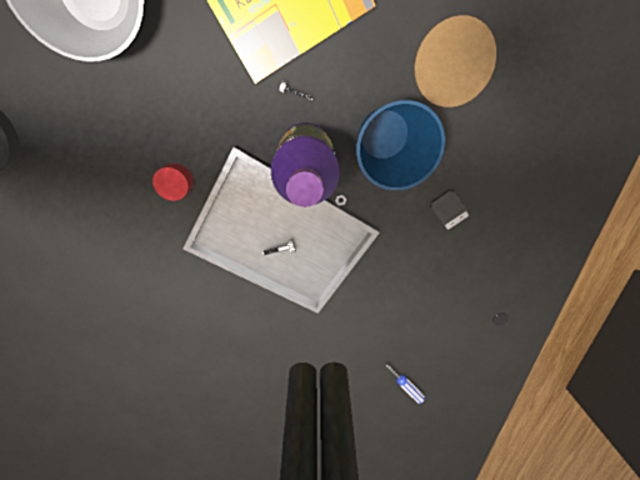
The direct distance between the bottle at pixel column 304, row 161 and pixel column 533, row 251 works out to 399 millimeters.
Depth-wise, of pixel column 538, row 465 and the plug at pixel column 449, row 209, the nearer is the plug at pixel column 449, row 209.
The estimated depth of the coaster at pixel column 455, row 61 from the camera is 378 millimeters.
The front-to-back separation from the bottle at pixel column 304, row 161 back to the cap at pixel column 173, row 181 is 121 millimeters.
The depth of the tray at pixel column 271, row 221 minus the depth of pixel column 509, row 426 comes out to -1251 millimeters.
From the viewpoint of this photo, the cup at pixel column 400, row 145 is 417 millimeters away.
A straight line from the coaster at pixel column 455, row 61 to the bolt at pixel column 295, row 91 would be 184 millimeters long.
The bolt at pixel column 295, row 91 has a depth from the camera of 382 millimeters.
